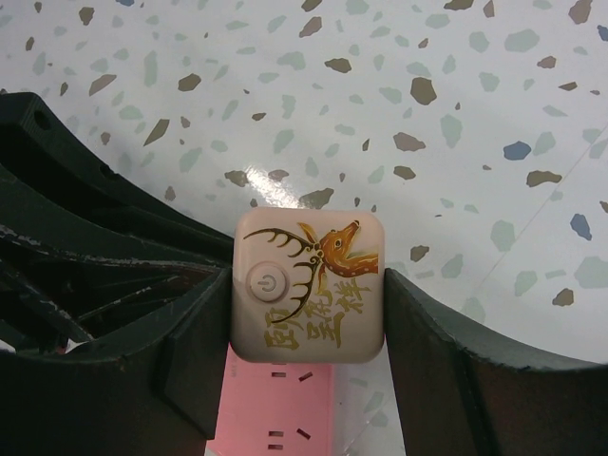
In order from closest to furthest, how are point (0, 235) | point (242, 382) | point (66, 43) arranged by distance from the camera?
point (0, 235) → point (242, 382) → point (66, 43)

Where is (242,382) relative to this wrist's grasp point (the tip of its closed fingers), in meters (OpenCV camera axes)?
(-0.035, 0.060, 0.046)

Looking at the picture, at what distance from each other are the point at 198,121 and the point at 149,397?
241 mm

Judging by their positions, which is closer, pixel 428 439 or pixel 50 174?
pixel 428 439

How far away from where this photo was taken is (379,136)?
0.809ft

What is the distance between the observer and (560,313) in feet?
0.67

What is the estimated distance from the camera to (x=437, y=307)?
0.10 m

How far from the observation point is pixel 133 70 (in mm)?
298

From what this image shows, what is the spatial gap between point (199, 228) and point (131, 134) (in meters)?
0.15

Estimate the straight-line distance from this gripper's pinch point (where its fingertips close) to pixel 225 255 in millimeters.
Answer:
68

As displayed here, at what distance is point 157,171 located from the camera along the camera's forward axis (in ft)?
0.90

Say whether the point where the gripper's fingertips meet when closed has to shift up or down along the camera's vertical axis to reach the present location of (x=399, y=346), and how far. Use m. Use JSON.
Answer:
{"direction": "down", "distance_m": 0.018}

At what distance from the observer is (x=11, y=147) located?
13.5 centimetres

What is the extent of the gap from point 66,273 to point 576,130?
0.28 m

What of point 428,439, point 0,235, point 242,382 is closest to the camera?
point 428,439

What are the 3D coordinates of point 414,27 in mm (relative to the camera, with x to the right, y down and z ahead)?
(72, -144, 258)

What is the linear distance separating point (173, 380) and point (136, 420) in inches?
0.64

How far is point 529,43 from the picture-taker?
9.42 inches

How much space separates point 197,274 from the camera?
17.4 centimetres

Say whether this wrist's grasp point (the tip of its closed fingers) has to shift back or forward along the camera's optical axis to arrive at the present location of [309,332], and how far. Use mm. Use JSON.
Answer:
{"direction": "back", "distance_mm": 20}

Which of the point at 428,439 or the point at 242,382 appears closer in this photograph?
the point at 428,439

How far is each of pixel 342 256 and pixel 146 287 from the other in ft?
0.32

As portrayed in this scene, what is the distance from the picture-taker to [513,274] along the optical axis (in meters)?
0.21

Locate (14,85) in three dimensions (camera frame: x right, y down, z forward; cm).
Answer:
(-25.8, -12.9, 32.1)

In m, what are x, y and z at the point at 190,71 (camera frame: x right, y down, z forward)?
(-0.094, -0.125, 0.287)

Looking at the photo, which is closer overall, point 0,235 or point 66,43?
point 0,235

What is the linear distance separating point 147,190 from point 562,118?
0.921ft
